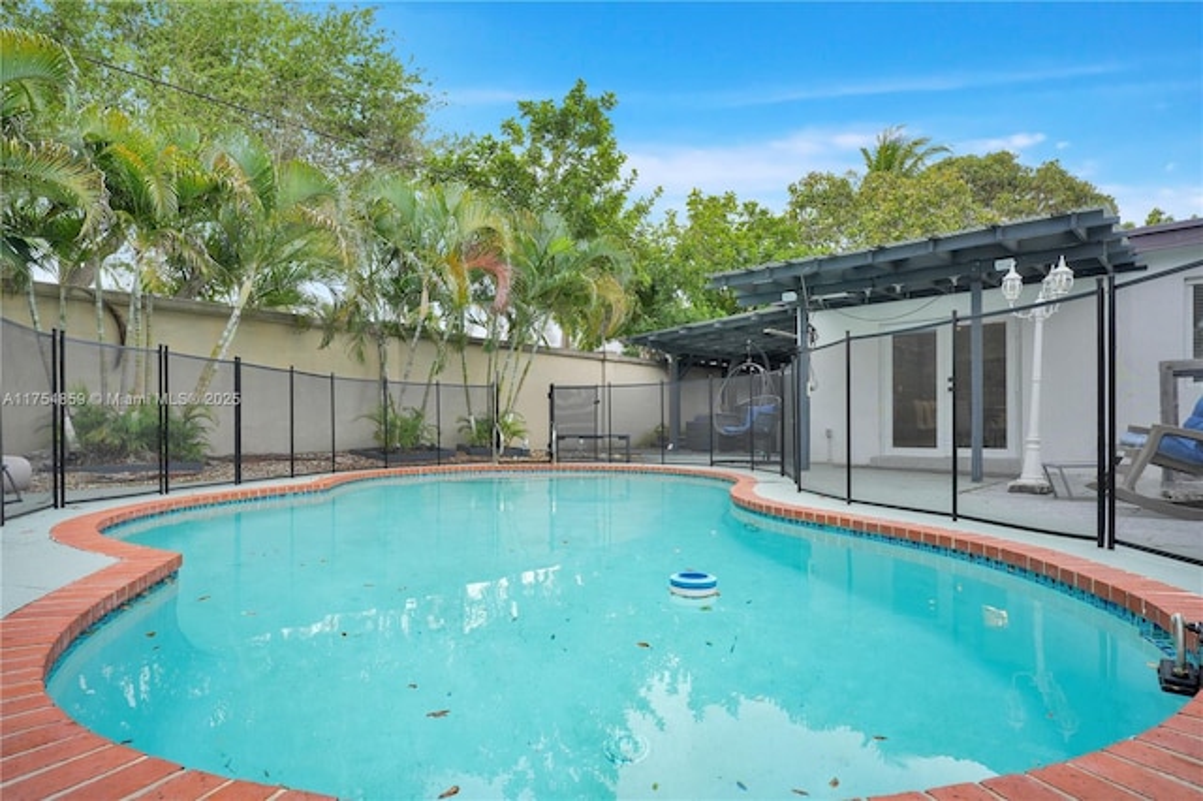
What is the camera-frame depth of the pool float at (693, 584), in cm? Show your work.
Opposite edges: (669, 584), (718, 584)
Actual size across the line of sight ≈ 26.9 cm
Size in the image = 718 − 669 = 49 px
Focal length ≈ 690 px
Distance from the camera = focal length × actual size ÷ size in the image = 690 × 26.9 ÷ 49 = 378.8 cm
